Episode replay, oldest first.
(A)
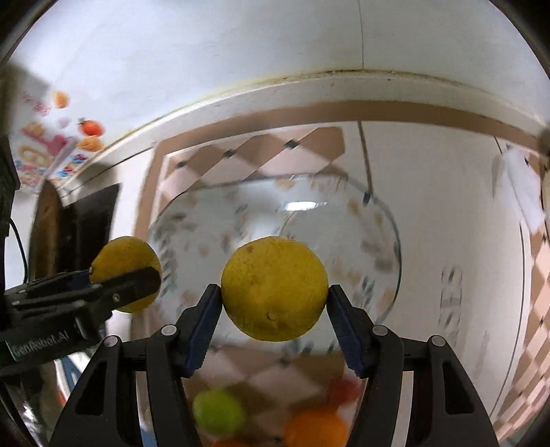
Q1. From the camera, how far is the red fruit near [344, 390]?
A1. Roughly 151mm.

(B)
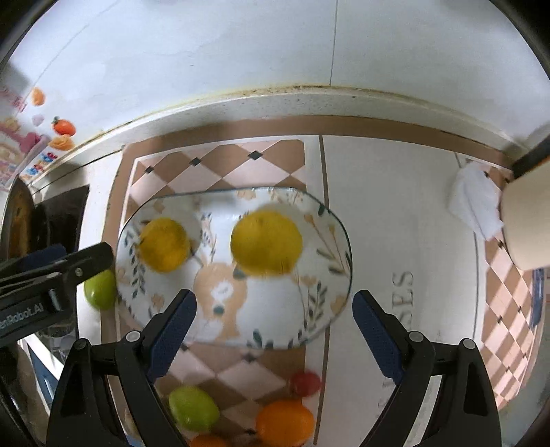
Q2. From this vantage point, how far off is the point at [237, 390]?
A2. That's 200mm.

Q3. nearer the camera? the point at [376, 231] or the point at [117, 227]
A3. The point at [376, 231], I think.

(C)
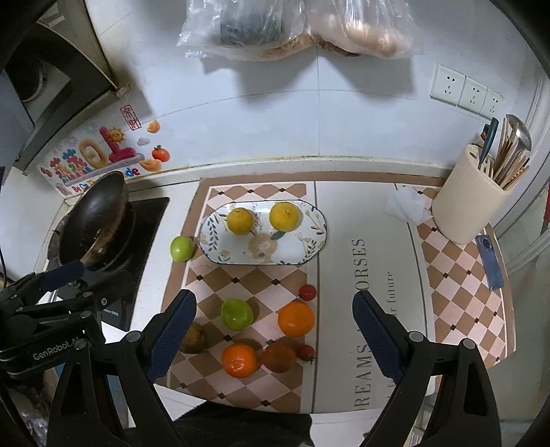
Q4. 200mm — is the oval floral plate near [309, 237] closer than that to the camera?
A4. no

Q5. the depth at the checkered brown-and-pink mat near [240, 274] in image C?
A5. It's about 435mm away.

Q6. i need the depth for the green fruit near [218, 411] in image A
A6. Looks like 154mm.

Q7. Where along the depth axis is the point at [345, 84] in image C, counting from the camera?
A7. 342mm or so.

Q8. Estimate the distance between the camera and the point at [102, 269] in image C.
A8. Maybe 421mm.

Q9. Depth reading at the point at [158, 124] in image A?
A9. I'd estimate 263mm.

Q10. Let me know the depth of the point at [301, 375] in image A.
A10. Around 174mm.

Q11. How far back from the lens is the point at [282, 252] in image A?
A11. 103mm, roughly.

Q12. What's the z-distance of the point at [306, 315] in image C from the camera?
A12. Close to 335mm.

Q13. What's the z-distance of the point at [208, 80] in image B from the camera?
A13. Around 205mm.

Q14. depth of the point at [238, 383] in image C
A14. Approximately 318mm.

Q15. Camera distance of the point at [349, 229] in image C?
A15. I'd say 455mm.

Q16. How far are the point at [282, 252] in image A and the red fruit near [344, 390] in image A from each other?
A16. It's about 158mm.

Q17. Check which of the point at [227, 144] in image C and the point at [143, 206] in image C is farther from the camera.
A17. The point at [143, 206] in image C, I'd say.

